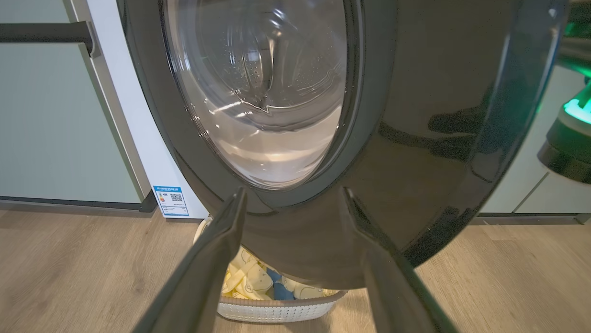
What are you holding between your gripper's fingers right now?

Nothing

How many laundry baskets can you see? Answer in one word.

One

Need the closer of the blue-bordered QR sticker at <171, 200> and the basket at <276, 311> to the camera.

The basket.

Guess how far the blue cloth at <278, 291> is from the lens. Measure in centimeters.

47.1 centimetres.

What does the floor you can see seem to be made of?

The floor seems to be made of wood or a wood-look laminate.

How far does the camera sit from the spot at <86, 262> (centimeters)?

55.5 centimetres.

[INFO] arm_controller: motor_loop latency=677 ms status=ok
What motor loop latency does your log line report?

677 ms

Estimate the camera's range to the spot at <51, 31>. Measure in centimeters.

34.1 centimetres.

